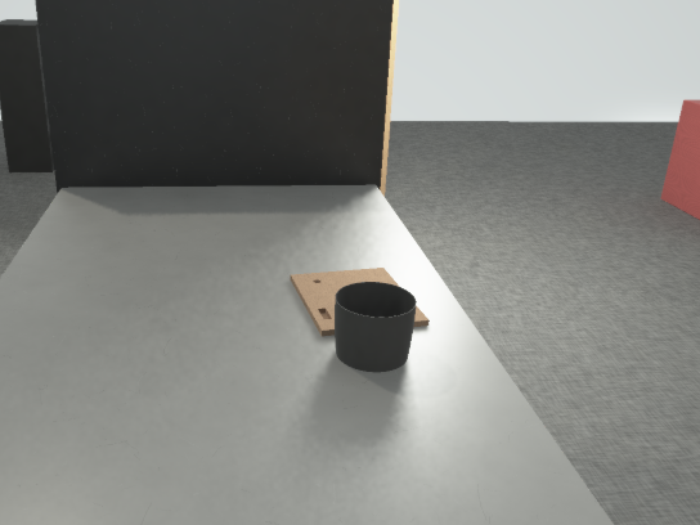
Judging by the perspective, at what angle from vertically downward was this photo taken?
About 67 degrees
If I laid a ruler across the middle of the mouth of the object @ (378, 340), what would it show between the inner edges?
About 0.102 metres
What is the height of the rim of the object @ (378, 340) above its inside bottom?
About 0.071 metres
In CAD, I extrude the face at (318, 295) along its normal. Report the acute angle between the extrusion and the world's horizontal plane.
About 90 degrees
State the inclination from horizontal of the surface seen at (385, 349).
About 86 degrees
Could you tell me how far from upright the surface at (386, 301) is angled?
About 2 degrees
